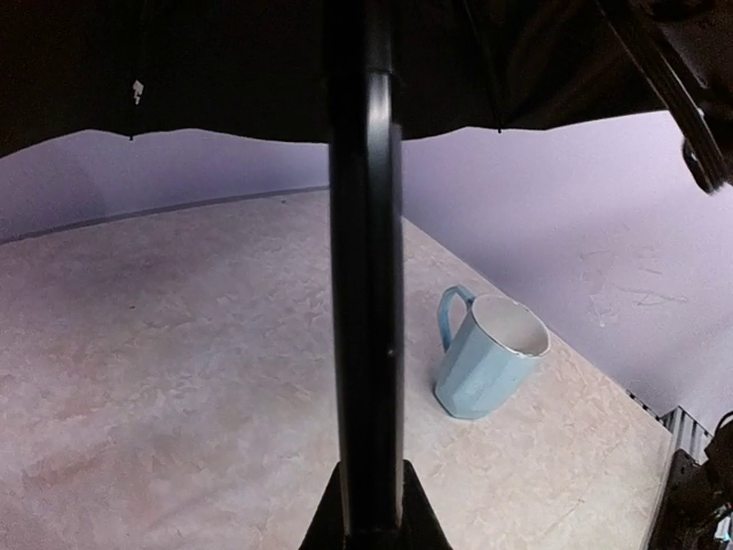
Tell me how much more distant the spot at pixel x=521, y=163 is than the spot at pixel x=551, y=533.
33.4 cm.

Tell me how much more distant the spot at pixel x=281, y=150 is than the spot at pixel x=225, y=470.
37.3 cm.

Tell me how much more distant the spot at pixel x=550, y=190 is than the spot at pixel x=178, y=424.
31.7 cm.

How far is the spot at pixel x=296, y=165 from where the picture was taken?
68.7 cm.

